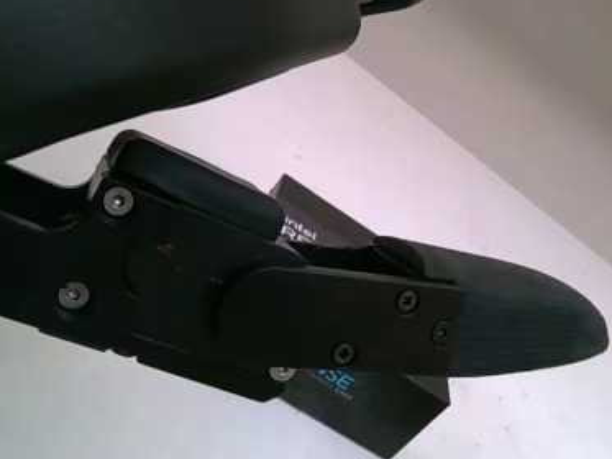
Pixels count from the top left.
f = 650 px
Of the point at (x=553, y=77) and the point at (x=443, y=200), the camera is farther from the point at (x=553, y=77).
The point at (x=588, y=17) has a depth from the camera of 49 cm.
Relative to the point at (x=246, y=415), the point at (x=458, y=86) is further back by 34 cm.
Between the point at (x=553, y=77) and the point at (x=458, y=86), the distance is 8 cm.
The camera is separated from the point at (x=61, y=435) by 17 cm.
